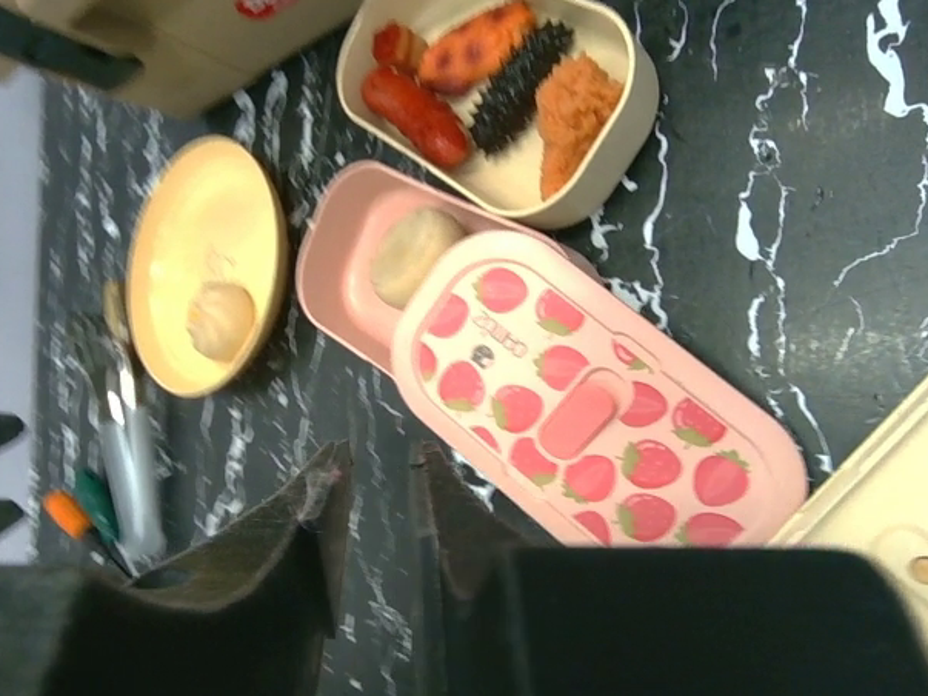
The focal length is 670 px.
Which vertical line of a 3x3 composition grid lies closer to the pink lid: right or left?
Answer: right
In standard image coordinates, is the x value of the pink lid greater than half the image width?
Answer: yes
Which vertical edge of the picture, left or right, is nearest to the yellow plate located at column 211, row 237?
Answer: left
